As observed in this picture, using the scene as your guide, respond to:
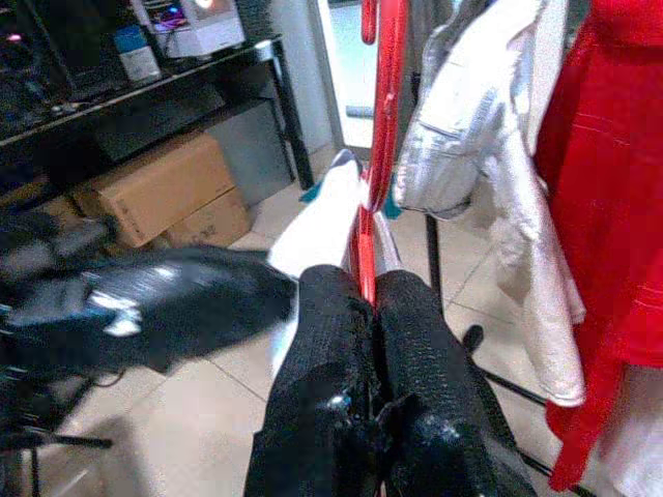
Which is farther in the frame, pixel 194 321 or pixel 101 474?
pixel 101 474

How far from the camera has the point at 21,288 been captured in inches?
5.42

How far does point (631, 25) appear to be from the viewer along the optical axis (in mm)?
381

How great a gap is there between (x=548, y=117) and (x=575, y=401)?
360 mm

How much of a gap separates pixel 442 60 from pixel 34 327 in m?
0.56

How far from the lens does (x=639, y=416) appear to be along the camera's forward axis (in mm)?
495

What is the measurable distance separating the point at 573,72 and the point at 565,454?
493 millimetres

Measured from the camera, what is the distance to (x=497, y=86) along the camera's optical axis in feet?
1.30

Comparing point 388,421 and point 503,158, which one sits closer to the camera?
point 388,421

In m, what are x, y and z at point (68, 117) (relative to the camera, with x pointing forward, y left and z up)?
(1.266, 0.801, 0.390)

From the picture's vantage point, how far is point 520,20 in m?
0.41

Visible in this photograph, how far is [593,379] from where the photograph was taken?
0.47 m

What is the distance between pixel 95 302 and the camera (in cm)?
12.9

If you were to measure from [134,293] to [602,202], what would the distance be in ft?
1.57

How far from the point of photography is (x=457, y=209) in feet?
1.86

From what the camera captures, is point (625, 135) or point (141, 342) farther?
point (625, 135)

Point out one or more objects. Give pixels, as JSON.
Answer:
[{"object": "red hanger", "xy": [383, 105]}]

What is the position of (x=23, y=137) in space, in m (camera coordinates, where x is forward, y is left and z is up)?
(1.202, 0.891, 0.313)
